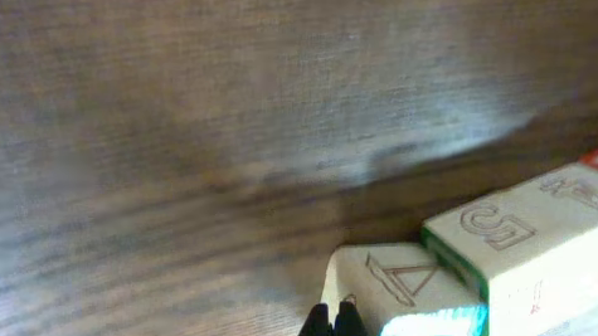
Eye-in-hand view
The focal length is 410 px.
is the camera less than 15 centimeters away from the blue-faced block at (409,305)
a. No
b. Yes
b
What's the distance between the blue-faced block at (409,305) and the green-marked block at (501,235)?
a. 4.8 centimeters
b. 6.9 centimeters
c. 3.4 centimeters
c
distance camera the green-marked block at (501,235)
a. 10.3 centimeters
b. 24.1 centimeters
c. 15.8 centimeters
a
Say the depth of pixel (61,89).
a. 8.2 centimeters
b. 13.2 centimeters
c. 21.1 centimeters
a
